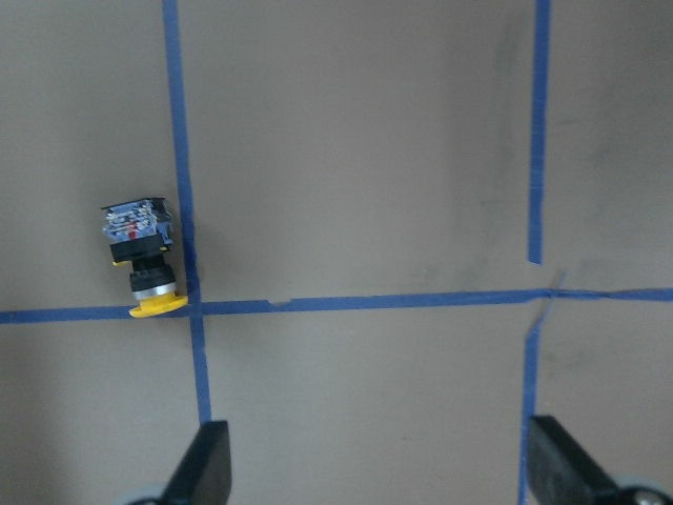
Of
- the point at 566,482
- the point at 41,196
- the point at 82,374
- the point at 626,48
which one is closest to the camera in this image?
the point at 566,482

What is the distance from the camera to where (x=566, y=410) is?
0.357 meters

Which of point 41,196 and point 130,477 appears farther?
point 130,477

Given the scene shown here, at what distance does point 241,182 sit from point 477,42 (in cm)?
18.1

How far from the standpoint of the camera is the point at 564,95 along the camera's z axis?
31.8 centimetres

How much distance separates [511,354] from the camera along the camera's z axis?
0.351 meters

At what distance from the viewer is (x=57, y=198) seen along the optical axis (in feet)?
1.129

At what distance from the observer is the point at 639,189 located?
327 millimetres

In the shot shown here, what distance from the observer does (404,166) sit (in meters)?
0.330

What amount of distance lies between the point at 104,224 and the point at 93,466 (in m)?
0.193

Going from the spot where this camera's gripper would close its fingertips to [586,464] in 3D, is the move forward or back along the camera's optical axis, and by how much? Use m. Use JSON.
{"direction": "back", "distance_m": 0.045}

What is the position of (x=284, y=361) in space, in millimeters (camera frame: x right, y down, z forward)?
(-39, 79, 359)

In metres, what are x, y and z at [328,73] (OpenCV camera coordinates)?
(-0.006, -0.119, 0.322)

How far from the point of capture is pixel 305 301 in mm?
350

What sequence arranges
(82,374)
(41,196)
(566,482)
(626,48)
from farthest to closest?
1. (82,374)
2. (41,196)
3. (626,48)
4. (566,482)

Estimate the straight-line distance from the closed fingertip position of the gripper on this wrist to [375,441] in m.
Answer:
0.224

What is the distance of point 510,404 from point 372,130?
22.1 cm

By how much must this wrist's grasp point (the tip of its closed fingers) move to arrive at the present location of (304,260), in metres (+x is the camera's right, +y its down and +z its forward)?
(-0.036, -0.053, 0.185)

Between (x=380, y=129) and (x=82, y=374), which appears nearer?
(x=380, y=129)

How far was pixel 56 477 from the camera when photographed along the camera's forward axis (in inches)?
15.13

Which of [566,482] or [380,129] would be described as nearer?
[566,482]

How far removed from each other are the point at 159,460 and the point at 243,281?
0.160 metres

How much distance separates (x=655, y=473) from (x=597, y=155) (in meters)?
0.243

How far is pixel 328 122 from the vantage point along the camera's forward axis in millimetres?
327

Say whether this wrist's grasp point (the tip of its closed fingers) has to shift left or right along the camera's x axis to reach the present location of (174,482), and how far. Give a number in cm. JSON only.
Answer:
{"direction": "left", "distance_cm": 5.0}

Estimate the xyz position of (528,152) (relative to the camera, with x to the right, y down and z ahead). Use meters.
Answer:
(0.127, -0.068, 0.325)

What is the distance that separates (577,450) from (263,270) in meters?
0.255
